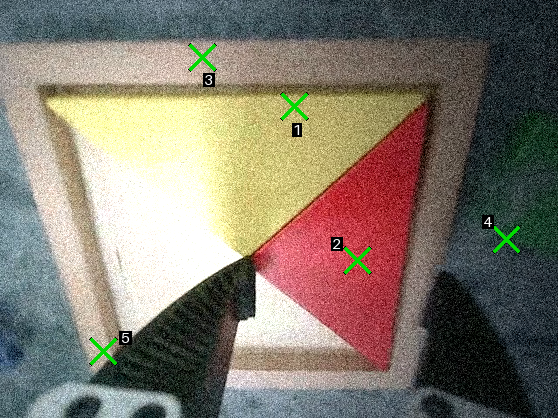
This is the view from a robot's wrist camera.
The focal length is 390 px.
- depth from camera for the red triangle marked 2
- 12.7 centimeters.
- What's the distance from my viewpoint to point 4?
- 13.2 centimeters.
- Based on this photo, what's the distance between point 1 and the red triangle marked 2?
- 5.3 centimeters.
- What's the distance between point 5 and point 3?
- 11.9 centimeters.
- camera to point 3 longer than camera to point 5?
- No.
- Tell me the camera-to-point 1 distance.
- 10.6 centimeters.
